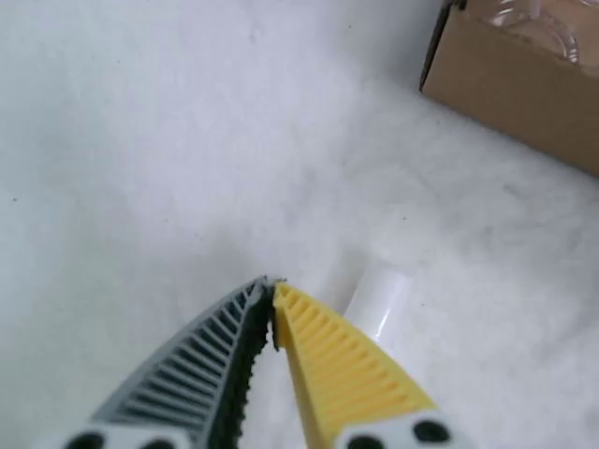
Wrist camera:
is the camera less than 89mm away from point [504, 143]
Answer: No.
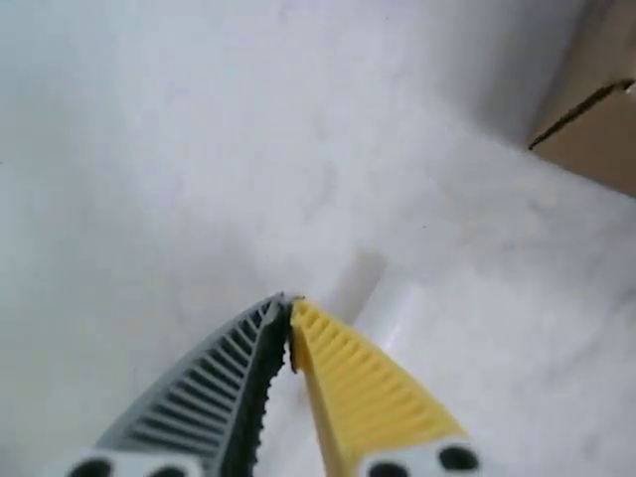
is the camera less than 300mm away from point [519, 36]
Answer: Yes.
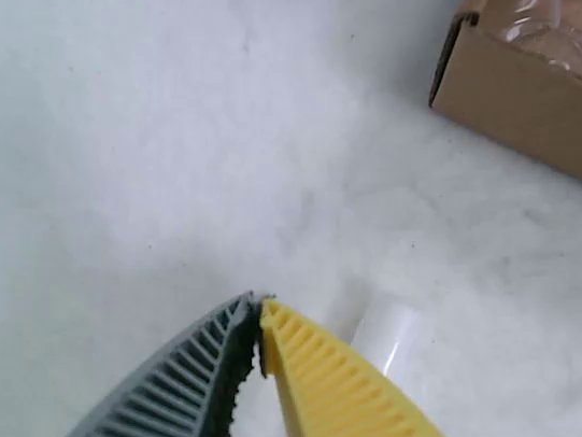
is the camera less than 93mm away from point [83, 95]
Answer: No.
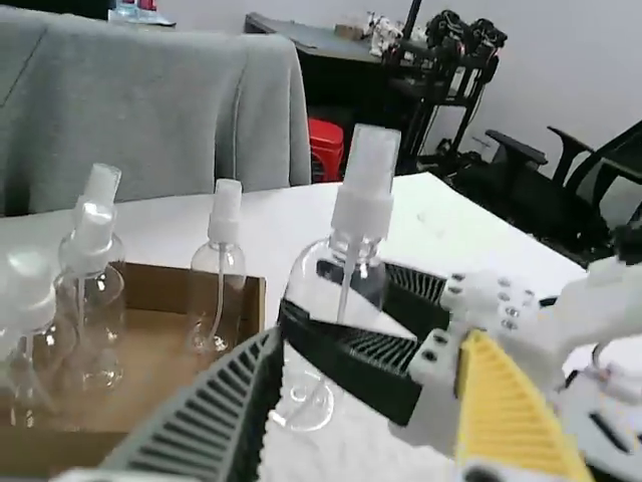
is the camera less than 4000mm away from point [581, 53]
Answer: Yes.
